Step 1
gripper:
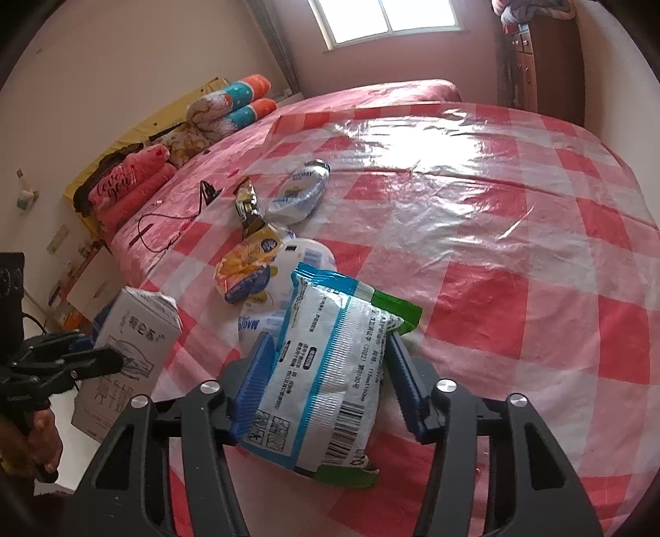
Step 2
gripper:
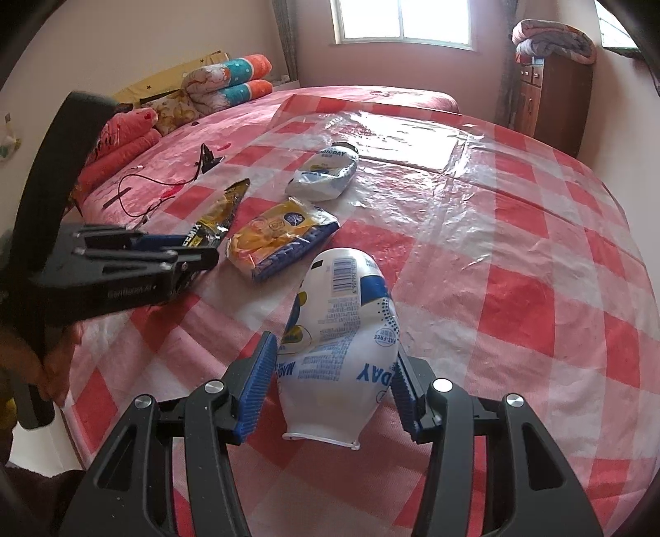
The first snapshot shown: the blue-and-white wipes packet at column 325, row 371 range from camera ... 3.9 in
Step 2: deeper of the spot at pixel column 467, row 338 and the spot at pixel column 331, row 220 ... the spot at pixel column 331, row 220
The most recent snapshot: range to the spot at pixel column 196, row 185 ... 11.4 in
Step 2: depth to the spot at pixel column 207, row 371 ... 5.0 in
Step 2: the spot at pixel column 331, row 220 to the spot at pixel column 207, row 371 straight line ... 5.2 in
